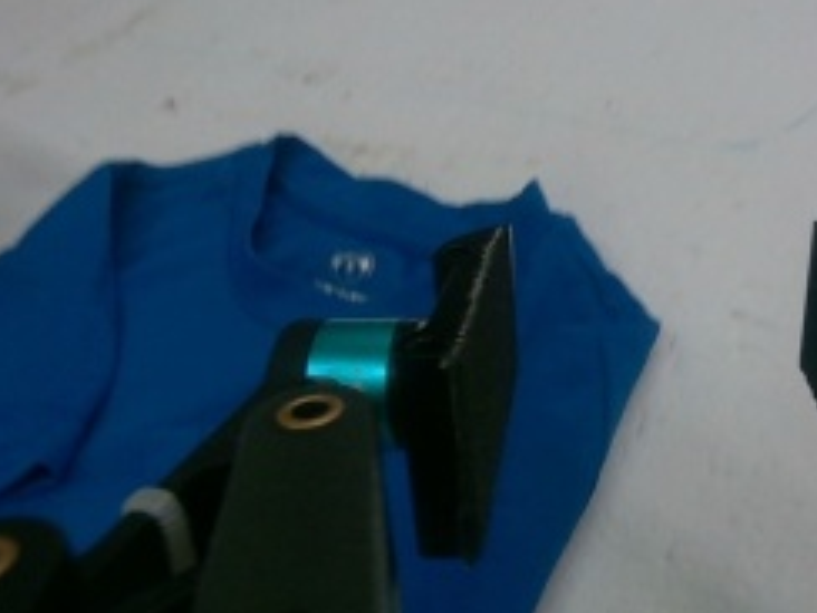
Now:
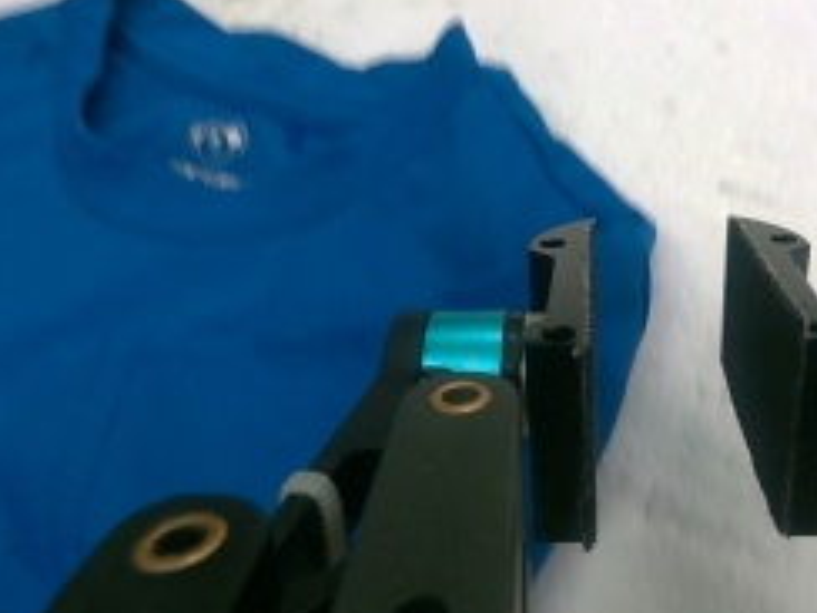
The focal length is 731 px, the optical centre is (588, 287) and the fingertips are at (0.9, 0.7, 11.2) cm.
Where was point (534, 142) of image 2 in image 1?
[589, 274]
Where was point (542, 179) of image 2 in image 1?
[592, 301]
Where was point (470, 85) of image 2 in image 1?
[544, 229]
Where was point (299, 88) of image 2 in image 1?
[410, 223]
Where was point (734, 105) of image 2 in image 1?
[745, 251]
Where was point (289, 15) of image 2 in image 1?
[404, 166]
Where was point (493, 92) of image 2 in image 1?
[561, 234]
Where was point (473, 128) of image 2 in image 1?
[544, 261]
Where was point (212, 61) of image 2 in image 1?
[343, 201]
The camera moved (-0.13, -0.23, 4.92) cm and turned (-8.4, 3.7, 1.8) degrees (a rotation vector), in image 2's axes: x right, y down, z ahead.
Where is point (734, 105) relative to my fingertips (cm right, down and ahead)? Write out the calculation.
In image 1: (745, 251)
Lens distortion: small
With the camera's turn undone = (745, 251) rotated by (8.4, -3.7, -1.8) degrees = (696, 139)
Shift in x = 696 - 734 = -38 px
Pixels from centre = 696 - 588 = 108 px
Depth = (focal length * move right - pixels from centre * move ahead) / shift = (731 * (-0.13) - 108 * 4.92) / (-38) = (-95.03 - 531.36) / (-38) = -626.39 / (-38) = 16.5 cm
Right of the camera = (x - centre x) * depth / focal length = (734 - 588) * 16.5 / 731 = 3.3 cm
Down from the camera = (y - centre y) * depth / focal length = (105 - 287) * 16.5 / 731 = -4.1 cm
From the fingertips = (right, down, depth) - fingertips = (3.3, -4.1, 16.5) - (0.9, 0.7, 11.2) = (2.4, -4.8, 5.3) cm
If I closed now, would that point be between the fingertips? no
